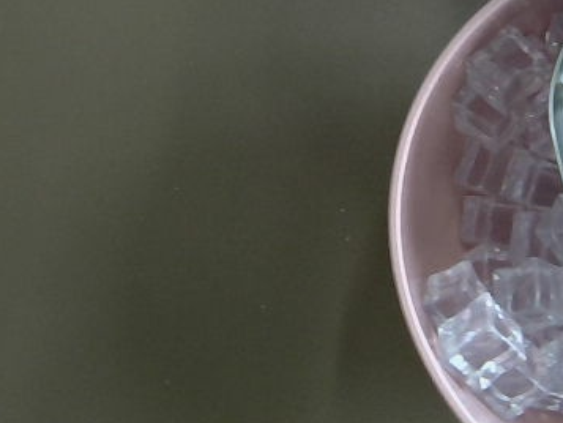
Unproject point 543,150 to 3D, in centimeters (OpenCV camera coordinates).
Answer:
(10.5, -2.4, 28.8)

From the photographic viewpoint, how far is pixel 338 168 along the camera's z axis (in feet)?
1.121

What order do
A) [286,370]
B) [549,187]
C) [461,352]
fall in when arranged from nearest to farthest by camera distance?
[461,352]
[549,187]
[286,370]

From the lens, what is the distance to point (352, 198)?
0.341 meters

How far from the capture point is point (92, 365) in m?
0.342

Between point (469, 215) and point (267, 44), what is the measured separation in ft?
0.407

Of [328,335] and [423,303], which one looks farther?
[328,335]

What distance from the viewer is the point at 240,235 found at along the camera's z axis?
1.122 feet

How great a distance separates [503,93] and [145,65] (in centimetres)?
16.8

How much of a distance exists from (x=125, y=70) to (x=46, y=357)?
13.8 cm

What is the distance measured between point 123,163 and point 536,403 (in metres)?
0.208

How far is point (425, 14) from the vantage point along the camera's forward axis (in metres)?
0.344

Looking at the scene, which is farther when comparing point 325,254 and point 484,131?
point 325,254

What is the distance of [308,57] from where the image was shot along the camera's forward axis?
0.345 metres

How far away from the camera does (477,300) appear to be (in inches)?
10.63

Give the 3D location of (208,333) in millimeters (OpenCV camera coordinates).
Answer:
(-33, 55, 340)

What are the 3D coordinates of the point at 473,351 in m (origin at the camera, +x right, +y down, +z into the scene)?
(0.070, 0.050, 0.267)

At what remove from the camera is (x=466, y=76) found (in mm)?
282

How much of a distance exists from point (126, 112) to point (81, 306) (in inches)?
3.64

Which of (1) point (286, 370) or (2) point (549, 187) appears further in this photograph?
(1) point (286, 370)

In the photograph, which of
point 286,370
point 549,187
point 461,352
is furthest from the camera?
point 286,370

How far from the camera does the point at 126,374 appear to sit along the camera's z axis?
1.118 feet

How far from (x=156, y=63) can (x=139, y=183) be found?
0.058m
